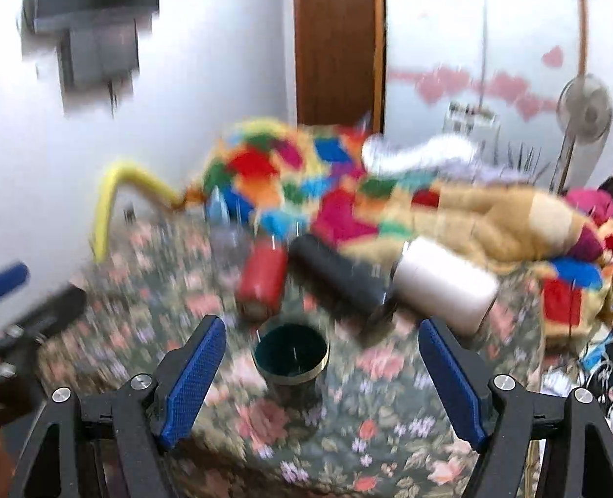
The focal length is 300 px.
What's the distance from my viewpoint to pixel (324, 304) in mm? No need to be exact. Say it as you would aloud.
Four hundred eighteen millimetres.
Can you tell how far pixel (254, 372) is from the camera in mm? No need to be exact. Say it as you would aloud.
Three hundred thirty-seven millimetres.
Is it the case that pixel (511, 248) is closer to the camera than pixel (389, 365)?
No.
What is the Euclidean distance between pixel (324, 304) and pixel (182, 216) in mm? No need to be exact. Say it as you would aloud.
Five hundred eighty-three millimetres.
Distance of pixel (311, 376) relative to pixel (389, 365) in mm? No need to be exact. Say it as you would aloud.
One hundred thirty millimetres.
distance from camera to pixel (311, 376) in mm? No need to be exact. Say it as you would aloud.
Two hundred forty-five millimetres.
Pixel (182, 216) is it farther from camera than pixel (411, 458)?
Yes.
